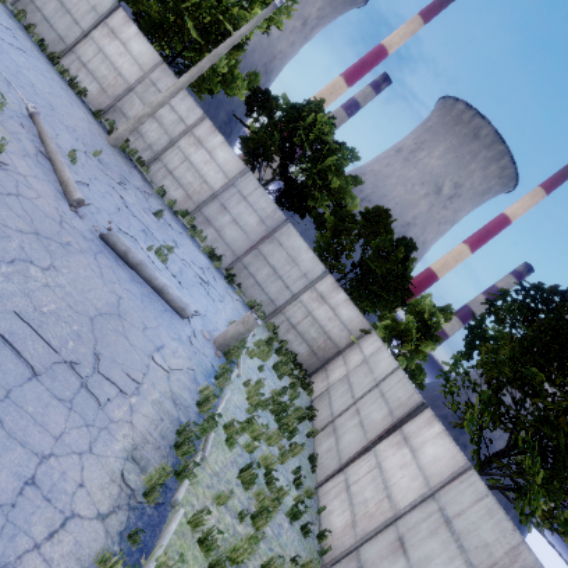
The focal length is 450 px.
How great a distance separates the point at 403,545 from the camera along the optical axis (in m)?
8.38

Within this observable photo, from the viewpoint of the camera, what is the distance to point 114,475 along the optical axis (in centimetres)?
609

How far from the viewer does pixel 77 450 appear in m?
5.81

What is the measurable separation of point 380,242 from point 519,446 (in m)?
12.1

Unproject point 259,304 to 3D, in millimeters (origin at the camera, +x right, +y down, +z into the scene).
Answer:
(-1069, 857, 19935)

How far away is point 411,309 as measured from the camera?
2118 centimetres

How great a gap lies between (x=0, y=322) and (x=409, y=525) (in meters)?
7.92

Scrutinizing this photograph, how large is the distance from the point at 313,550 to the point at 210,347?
5.50 m

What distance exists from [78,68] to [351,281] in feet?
53.0

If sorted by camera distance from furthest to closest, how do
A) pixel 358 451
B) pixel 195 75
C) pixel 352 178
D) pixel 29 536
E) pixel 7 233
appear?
1. pixel 352 178
2. pixel 195 75
3. pixel 358 451
4. pixel 7 233
5. pixel 29 536

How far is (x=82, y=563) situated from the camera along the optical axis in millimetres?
4853

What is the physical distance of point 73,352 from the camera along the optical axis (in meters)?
7.05

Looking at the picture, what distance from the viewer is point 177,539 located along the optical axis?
6311 mm

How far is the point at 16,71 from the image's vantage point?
1385cm

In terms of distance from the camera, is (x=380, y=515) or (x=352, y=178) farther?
(x=352, y=178)

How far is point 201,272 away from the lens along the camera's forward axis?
16854 mm

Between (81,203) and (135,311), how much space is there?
3.03 meters

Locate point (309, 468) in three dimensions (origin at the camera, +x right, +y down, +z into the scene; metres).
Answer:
(0.74, 5.20, 12.78)

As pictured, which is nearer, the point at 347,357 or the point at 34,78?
the point at 34,78

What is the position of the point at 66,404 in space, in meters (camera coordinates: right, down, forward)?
(-2.96, 1.63, 6.19)

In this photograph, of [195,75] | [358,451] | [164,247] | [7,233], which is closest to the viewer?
[7,233]

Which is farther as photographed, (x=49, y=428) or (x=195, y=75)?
(x=195, y=75)

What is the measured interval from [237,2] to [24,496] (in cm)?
2268
